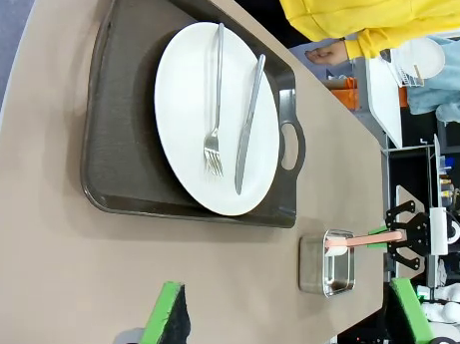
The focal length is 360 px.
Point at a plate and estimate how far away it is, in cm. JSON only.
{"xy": [189, 114], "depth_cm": 41.0}
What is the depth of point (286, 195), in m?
0.606
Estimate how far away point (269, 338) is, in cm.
55.7
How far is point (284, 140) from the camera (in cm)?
63.2
